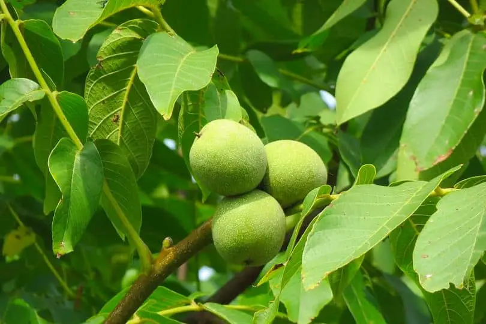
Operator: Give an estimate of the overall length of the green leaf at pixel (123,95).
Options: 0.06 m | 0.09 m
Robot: 0.09 m
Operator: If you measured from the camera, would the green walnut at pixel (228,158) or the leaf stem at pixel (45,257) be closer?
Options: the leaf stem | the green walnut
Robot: the green walnut
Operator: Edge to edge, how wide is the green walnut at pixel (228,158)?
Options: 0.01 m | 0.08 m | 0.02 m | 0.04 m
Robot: 0.04 m
